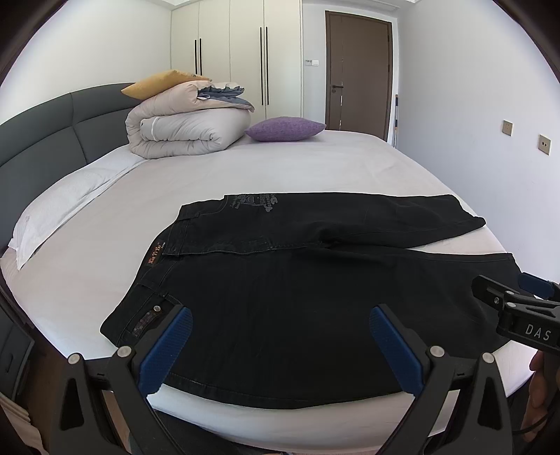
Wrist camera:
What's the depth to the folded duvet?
Approximately 34.7 in

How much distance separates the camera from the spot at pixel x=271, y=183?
Approximately 23.5 in

